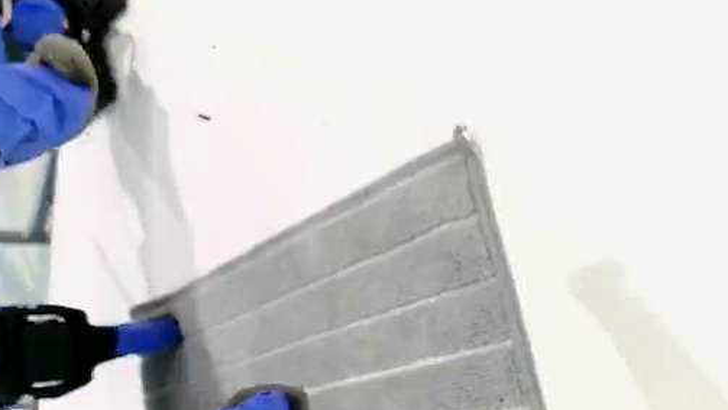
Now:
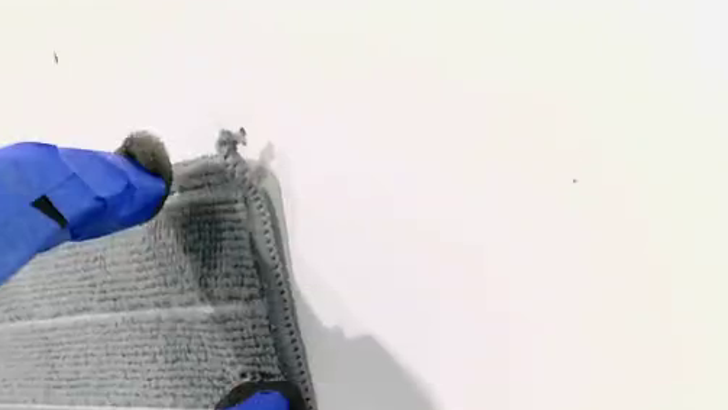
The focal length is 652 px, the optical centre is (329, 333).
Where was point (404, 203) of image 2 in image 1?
[575, 150]
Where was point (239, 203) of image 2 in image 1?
[465, 177]
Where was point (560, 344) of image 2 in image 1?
[687, 204]
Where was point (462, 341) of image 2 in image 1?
[624, 221]
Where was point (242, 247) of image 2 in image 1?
[469, 203]
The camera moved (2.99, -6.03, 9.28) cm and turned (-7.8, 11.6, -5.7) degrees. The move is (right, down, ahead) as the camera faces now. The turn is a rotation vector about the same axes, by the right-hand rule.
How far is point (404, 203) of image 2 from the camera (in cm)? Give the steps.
In image 1: (575, 150)
Lens distortion: small
With the camera's turn undone = (575, 150) rotated by (7.8, -11.6, 5.7) degrees = (461, 83)
Disparity in y = 83 - 203 = -120 px
Pixels from centre = 83 - 333 = -250 px
Depth = (focal length × move down - pixels from centre × move ahead) / disparity = (652 × (-6.03) - (-250) × 9.28) / (-120) = (-3931.56 - (-2320)) / (-120) = -1611.56 / (-120) = 13.4 cm
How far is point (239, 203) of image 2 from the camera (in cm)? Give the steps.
In image 1: (465, 177)
Lens distortion: small
With the camera's turn undone = (465, 177) rotated by (7.8, -11.6, 5.7) degrees = (353, 93)
Disparity in x = 353 - 239 = 114 px
Pixels from centre = 353 - 329 = 24 px
Depth = (focal length × move right - pixels from centre × move ahead) / disparity = (652 × 2.99 - 24 × 9.28) / 114 = (1949.48 - 222.72) / 114 = 1726.76 / 114 = 15.1 cm
